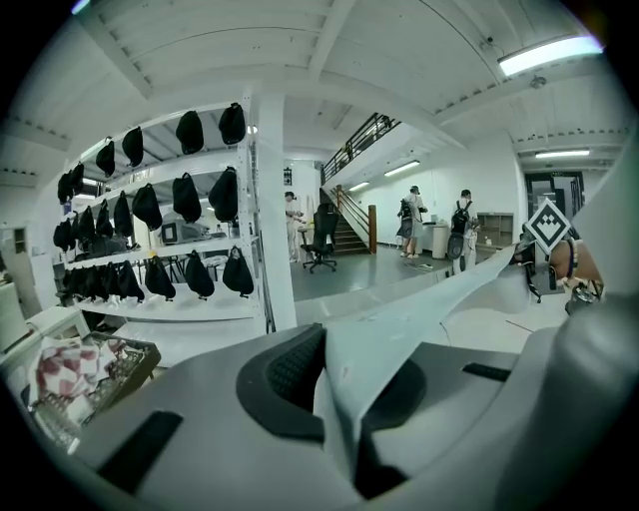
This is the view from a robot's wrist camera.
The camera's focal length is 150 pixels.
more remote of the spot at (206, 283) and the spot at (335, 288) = the spot at (335, 288)
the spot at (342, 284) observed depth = 1.93 meters
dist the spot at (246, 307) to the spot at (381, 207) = 5.14 meters
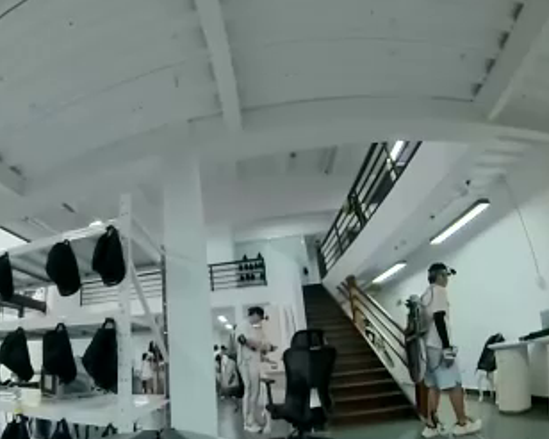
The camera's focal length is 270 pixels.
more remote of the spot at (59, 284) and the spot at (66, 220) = the spot at (66, 220)
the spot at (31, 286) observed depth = 1.45 meters
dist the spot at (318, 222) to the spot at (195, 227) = 6.06 meters
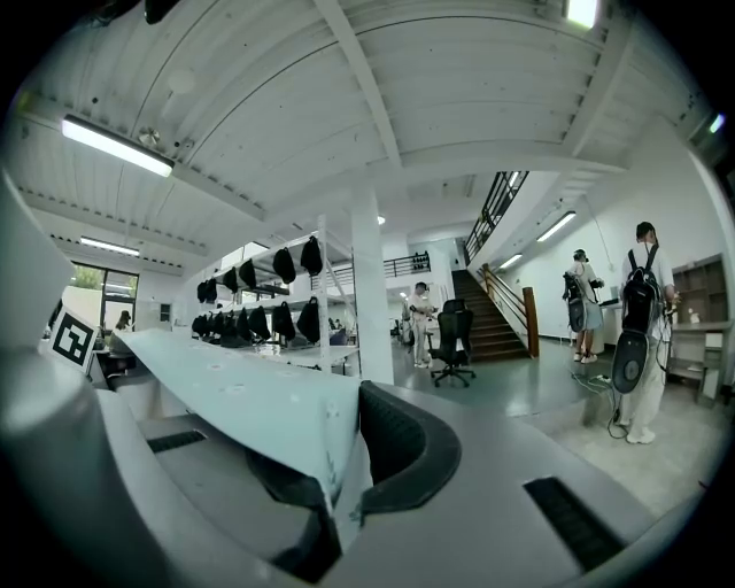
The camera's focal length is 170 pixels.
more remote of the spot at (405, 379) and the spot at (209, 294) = the spot at (405, 379)
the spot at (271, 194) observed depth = 1.86 meters
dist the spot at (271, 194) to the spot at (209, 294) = 1.41 meters
